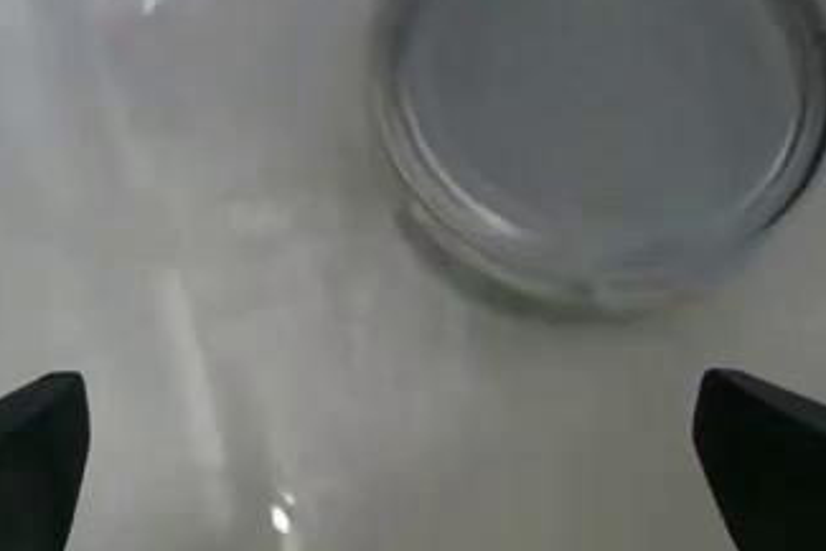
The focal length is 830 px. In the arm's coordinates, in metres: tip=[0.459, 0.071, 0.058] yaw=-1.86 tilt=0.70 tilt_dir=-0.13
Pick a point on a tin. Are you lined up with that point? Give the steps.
Tin: at (606, 90)
Spot straight below the gripper: (428, 468)
Gap right in the picture ≈ 0.037 m
Gap up in the picture ≈ 0.067 m
Picture right, in the arm's axes = (cos(yaw), sin(yaw)) = (cos(-1.86), sin(-1.86)) = (-0.285, -0.958)
Picture up, in the arm's axes = (-sin(yaw), cos(yaw)) = (0.958, -0.285)
Move = gap right × picture right + gap up × picture up = 0.037 × (-0.285, -0.958) + 0.067 × (0.958, -0.285) = (0.054, -0.055) m
Target = tip + move = (0.459, 0.071) + (0.054, -0.055) = (0.513, 0.016) m
Distance to move = √(0.054² + (-0.055)²) = 0.077 m
Lined up (within 0.02 m)? 0.077 ≥ 0.02, so no
